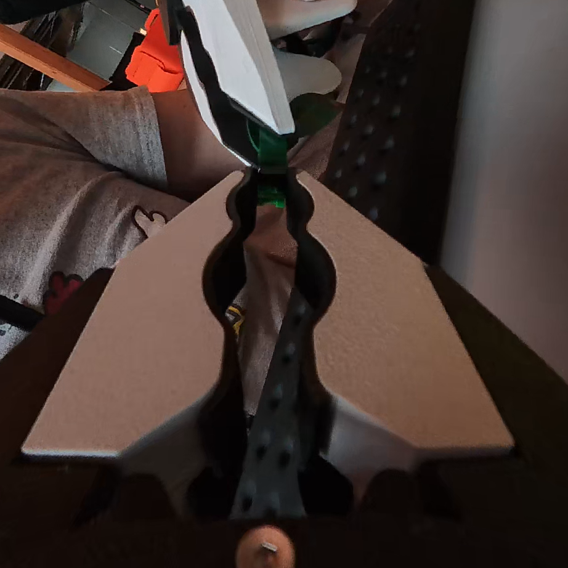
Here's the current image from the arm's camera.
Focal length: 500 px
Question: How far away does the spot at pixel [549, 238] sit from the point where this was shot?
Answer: 171 mm

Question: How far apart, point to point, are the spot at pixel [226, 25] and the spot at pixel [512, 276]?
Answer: 130 mm

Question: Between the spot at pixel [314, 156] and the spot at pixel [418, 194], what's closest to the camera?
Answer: the spot at pixel [418, 194]

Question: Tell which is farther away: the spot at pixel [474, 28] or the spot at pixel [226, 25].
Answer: the spot at pixel [474, 28]

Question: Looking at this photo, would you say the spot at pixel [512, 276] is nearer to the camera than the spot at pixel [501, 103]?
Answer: yes

